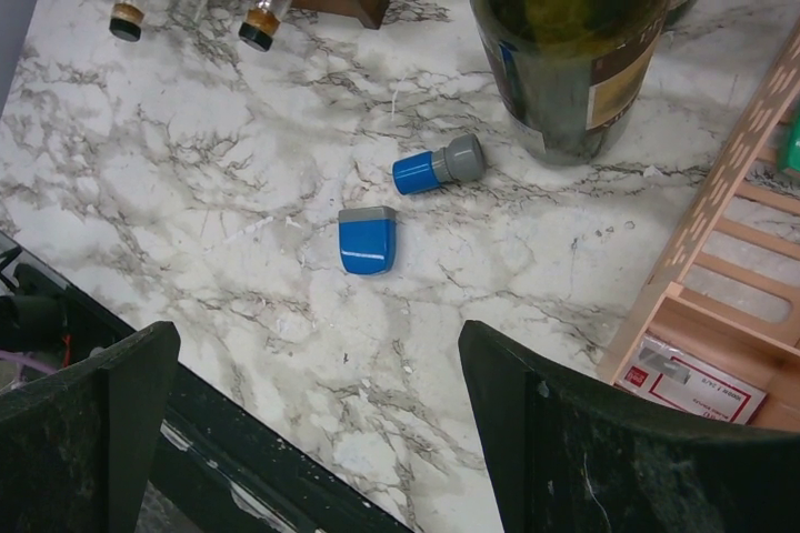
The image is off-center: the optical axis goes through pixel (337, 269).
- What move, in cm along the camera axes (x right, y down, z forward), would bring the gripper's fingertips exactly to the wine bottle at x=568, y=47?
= (9.2, -10.2, 3.0)
